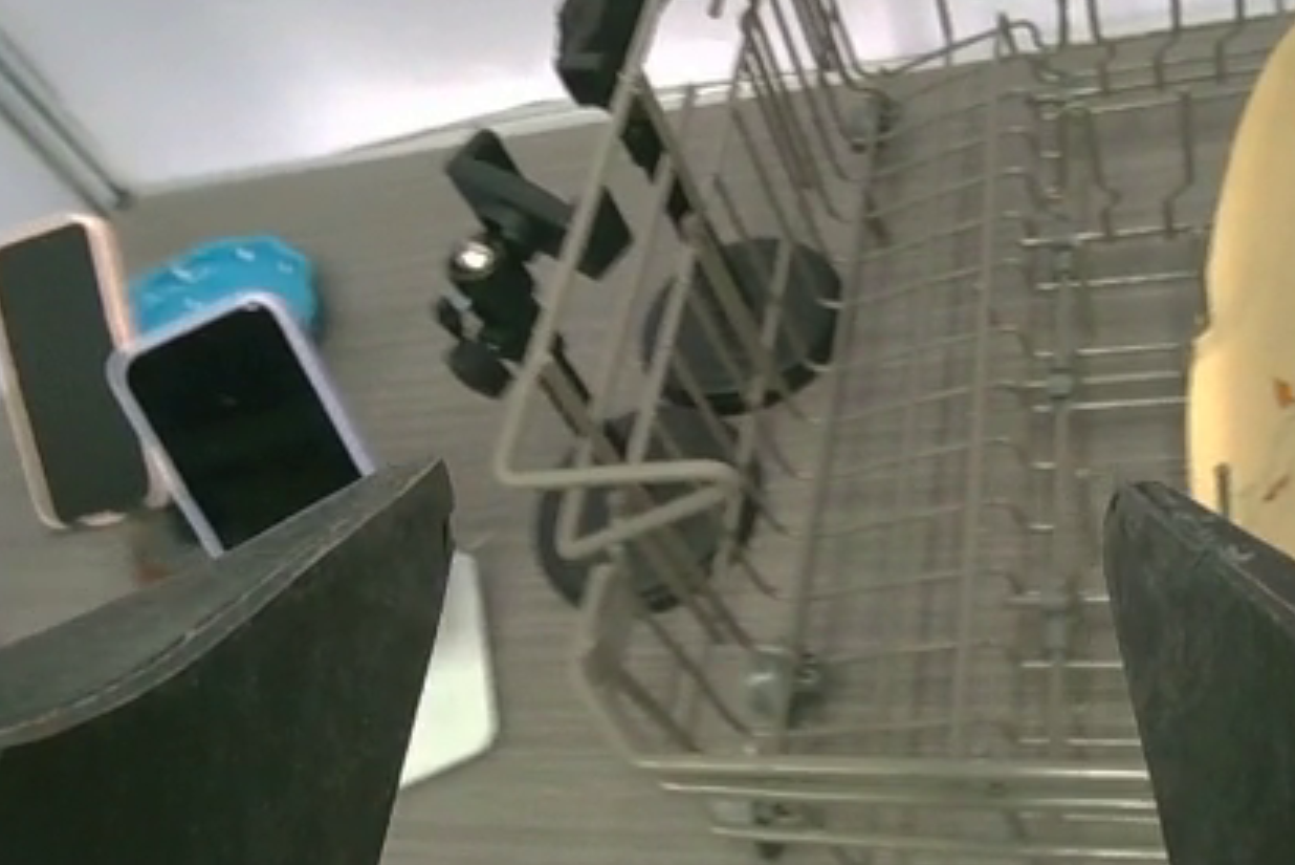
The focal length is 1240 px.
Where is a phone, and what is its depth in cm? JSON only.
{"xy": [51, 281], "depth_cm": 59.6}
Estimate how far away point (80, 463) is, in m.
0.60
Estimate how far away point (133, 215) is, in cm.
92.1
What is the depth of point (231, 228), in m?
0.87
